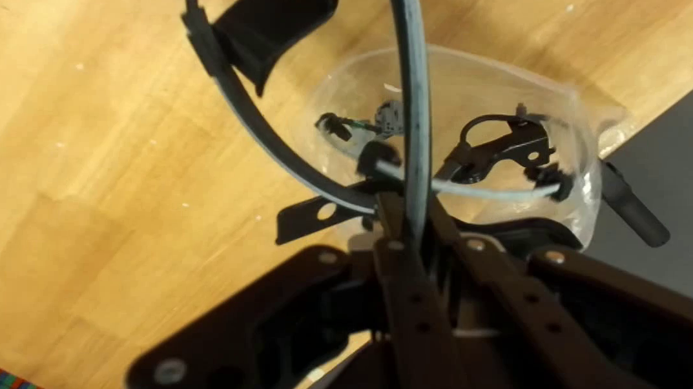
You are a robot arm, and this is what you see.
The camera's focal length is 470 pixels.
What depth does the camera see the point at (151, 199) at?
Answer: About 49.1 centimetres.
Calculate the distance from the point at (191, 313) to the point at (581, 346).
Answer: Roughly 54.9 centimetres.
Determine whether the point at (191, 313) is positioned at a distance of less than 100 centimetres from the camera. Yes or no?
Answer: Yes.
